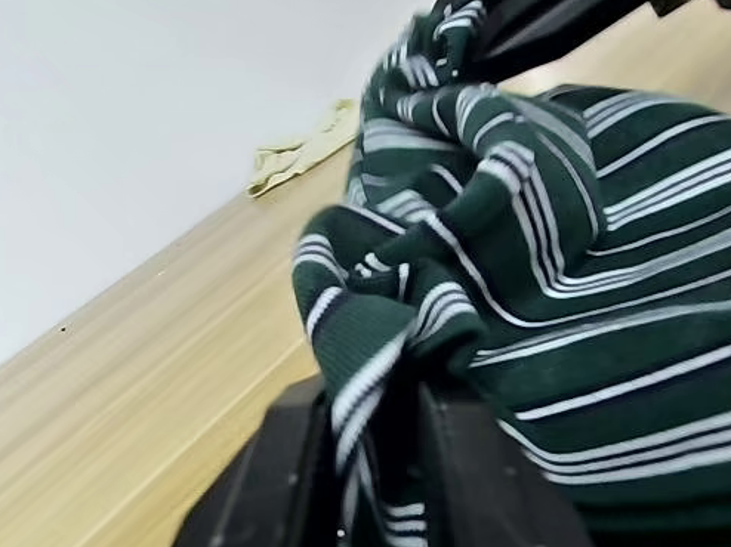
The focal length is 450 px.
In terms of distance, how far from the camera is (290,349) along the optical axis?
0.24 meters

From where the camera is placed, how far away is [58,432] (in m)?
0.29

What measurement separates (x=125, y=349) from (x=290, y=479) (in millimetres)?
382

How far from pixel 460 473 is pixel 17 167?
0.61 metres

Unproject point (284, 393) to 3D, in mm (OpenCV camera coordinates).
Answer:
(-14, 21, 74)

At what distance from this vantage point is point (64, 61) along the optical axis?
52.0 cm

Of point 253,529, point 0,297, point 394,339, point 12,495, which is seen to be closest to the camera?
point 253,529

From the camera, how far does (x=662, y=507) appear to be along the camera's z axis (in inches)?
3.60

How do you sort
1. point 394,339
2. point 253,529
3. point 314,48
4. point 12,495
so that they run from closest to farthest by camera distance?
point 253,529, point 394,339, point 12,495, point 314,48

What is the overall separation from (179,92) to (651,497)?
25.31 inches

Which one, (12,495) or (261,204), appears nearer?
(12,495)

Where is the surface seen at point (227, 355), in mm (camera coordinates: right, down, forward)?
(-85, 51, 272)

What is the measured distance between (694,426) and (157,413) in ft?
0.83

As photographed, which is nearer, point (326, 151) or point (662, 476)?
point (662, 476)

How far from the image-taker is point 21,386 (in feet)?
1.48

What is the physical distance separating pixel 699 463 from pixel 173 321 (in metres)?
0.37

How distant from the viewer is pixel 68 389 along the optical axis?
0.37 m

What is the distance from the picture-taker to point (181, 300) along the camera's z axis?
42.7cm

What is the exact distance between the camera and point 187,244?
587 millimetres

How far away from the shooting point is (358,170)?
0.16 metres

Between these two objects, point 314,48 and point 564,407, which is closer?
point 564,407

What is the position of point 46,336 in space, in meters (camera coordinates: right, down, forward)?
(-0.387, 0.077, 0.540)

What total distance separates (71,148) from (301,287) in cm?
55.8
